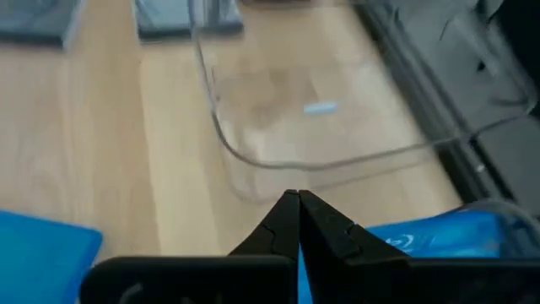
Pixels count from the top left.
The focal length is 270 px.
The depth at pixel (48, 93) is 26.2 centimeters.
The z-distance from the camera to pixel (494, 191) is 27.5 centimeters.
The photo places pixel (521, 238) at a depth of 25.3 centimeters.
